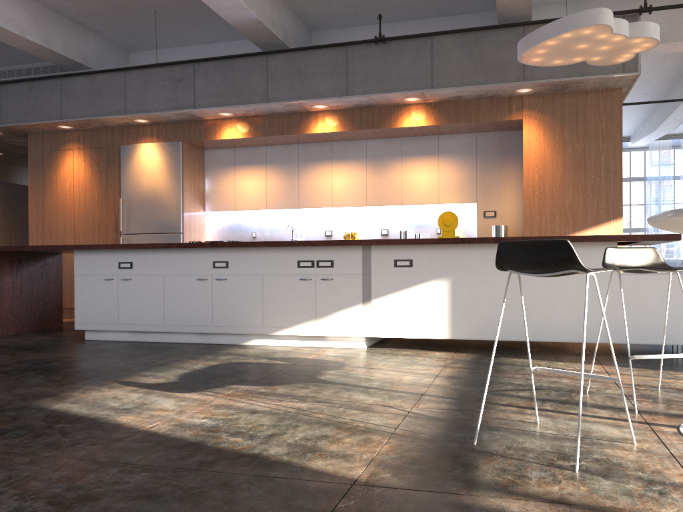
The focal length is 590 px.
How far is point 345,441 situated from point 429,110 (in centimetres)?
547

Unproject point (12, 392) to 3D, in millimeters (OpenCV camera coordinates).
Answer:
(-2082, 726, 3472)

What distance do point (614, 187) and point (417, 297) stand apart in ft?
9.97

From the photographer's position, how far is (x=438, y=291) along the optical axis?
198 inches

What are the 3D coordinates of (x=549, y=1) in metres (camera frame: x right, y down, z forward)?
(2.24, -3.28, 7.23)

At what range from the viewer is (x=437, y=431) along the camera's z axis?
102 inches

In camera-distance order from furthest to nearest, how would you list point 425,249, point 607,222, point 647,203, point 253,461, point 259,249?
point 647,203, point 607,222, point 259,249, point 425,249, point 253,461

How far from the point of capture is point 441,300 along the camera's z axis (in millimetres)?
5023

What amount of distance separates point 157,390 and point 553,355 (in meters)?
3.05

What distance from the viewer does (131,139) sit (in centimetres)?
823

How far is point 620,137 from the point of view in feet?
21.7

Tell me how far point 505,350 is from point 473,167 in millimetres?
3195

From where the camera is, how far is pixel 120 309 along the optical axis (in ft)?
19.1

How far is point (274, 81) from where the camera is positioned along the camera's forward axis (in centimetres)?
715

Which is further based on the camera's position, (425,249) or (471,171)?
(471,171)

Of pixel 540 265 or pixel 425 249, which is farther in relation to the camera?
pixel 425 249

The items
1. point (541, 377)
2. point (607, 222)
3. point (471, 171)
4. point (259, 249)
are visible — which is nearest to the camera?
point (541, 377)

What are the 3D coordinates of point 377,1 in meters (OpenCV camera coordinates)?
(0.13, -3.27, 7.22)

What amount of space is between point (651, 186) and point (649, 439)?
1413 cm

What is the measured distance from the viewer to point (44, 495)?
1.89 m

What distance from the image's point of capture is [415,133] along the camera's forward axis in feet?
24.8

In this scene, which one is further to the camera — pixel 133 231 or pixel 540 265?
pixel 133 231

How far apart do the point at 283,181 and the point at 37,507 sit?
672cm
